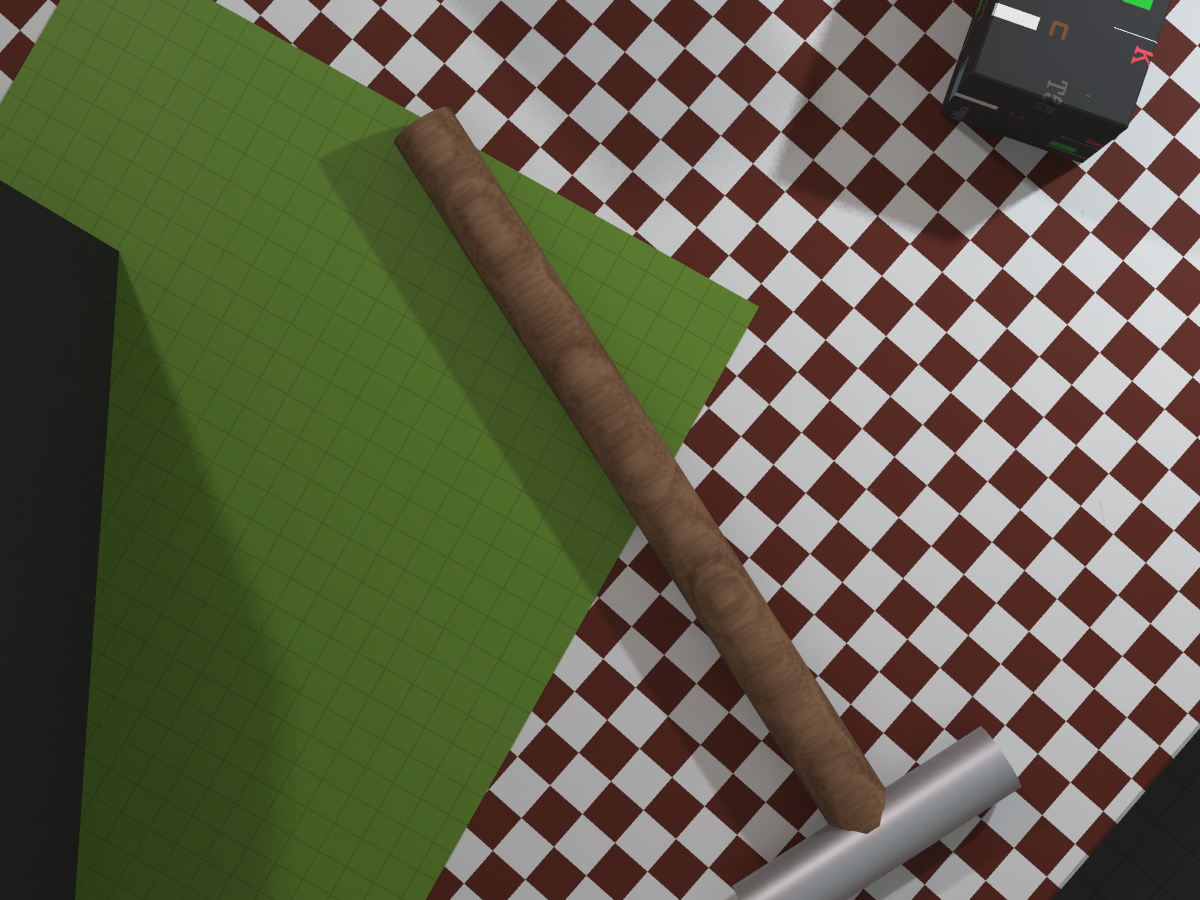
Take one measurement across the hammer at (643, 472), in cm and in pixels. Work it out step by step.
True size ≈ 32.7 cm
Opposite edges: (416, 121), (897, 866)
Size in pixels = √((897 - 416)² + (866 - 121)²) = 887 px
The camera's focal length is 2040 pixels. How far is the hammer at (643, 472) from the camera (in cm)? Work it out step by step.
Depth = focal length × true size / size in pixels = 2040 × 32.7 / 887 = 75.2 cm
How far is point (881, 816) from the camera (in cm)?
74.8
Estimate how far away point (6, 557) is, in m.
0.655
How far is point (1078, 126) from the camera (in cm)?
73.4
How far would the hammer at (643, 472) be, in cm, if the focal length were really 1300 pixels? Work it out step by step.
Depth = focal length × true size / size in pixels = 1300 × 32.7 / 887 = 47.9 cm
